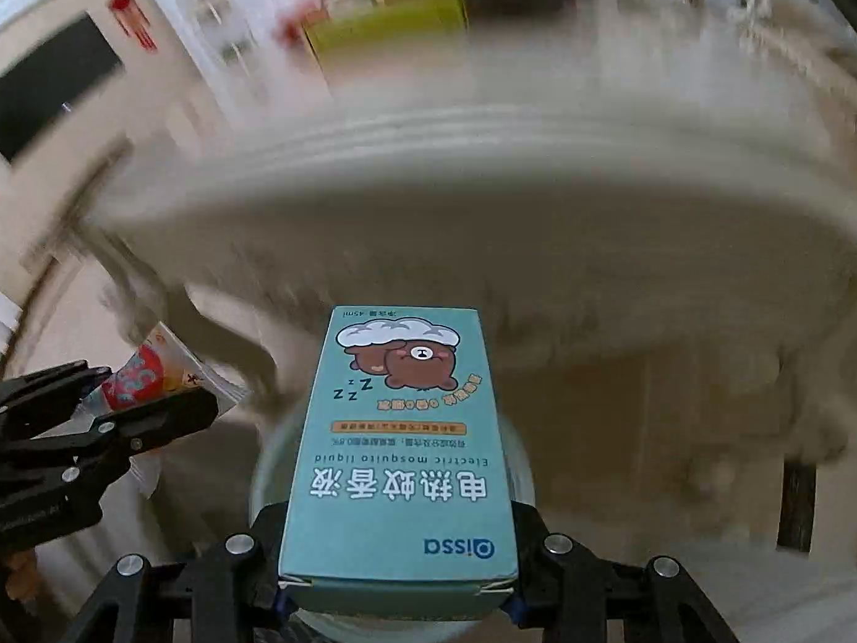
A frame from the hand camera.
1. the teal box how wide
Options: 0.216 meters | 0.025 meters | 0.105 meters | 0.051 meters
0.051 meters
